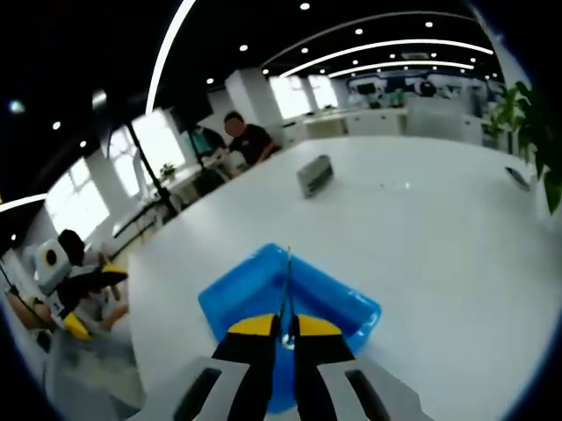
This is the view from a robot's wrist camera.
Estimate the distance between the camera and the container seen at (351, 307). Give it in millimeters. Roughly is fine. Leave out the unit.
152

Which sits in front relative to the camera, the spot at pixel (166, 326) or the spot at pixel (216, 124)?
spot at pixel (166, 326)

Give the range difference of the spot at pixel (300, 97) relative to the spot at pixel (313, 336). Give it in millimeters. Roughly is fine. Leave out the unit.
4492

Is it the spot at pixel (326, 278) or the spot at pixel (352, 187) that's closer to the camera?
spot at pixel (326, 278)

